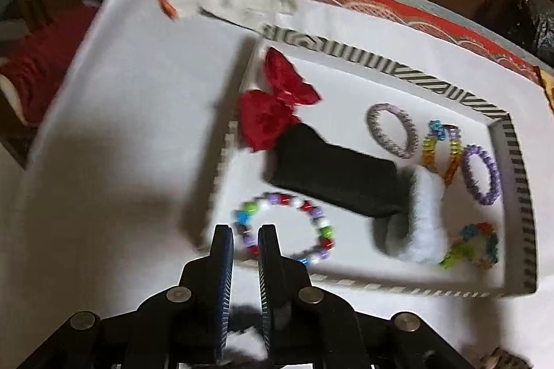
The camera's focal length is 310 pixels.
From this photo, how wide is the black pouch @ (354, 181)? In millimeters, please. 45 mm.
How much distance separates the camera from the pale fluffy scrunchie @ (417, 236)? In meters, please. 0.202 m.
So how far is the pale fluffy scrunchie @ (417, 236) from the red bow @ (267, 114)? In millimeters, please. 150 mm.
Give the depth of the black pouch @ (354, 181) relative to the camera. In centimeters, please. 22.8 cm.
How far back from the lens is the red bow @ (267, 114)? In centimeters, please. 24.6 cm.
